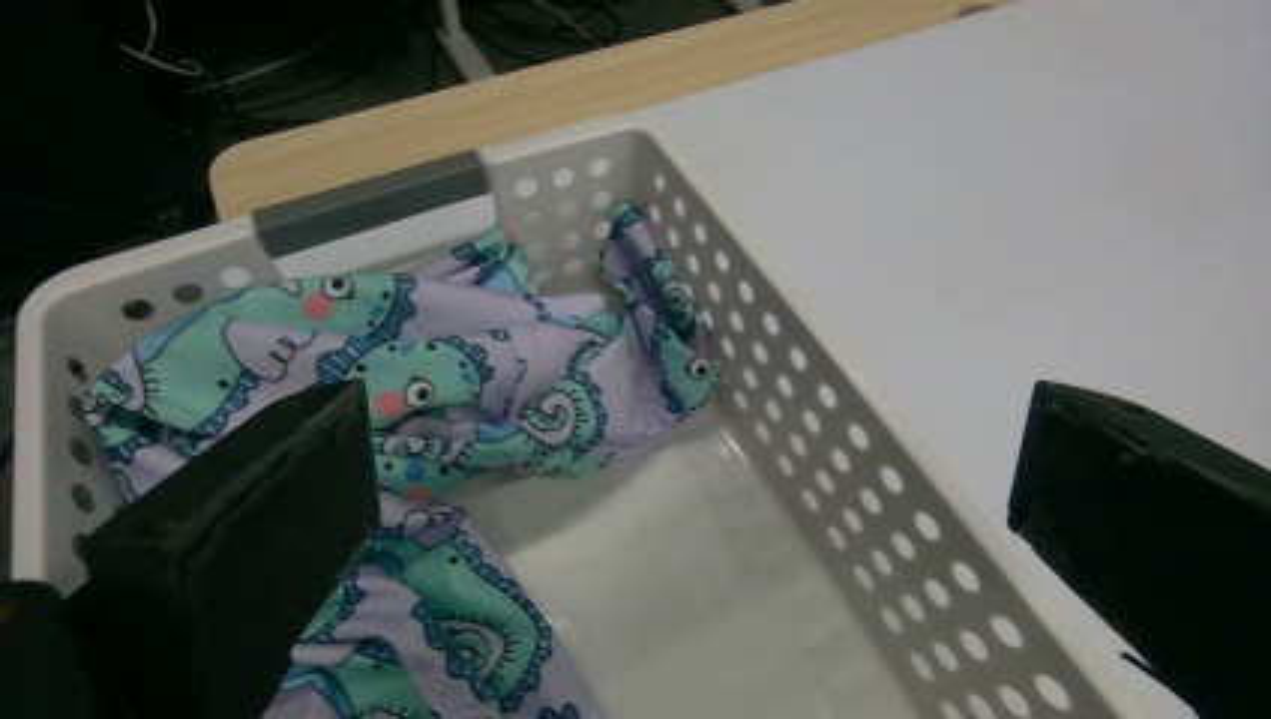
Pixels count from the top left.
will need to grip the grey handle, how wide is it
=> 1.6 centimetres
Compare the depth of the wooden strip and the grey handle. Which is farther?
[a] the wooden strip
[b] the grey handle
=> [a]
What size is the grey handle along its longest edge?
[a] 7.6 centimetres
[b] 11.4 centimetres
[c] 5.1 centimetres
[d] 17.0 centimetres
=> [a]
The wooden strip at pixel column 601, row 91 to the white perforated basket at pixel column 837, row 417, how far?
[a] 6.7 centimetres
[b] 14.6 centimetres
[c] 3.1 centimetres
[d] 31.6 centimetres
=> [d]
